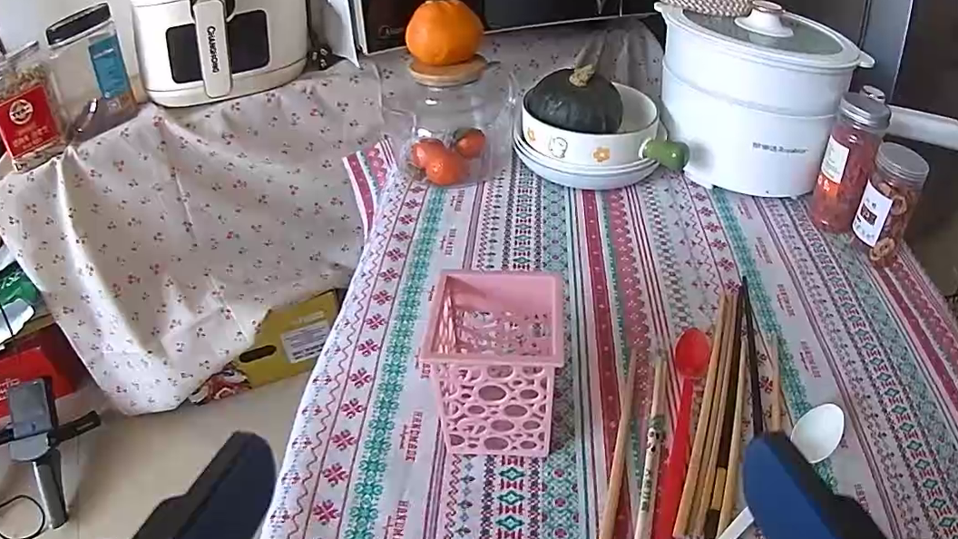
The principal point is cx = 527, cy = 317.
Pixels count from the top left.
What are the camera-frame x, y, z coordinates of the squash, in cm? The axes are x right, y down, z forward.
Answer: (6.6, -18.2, 54.7)
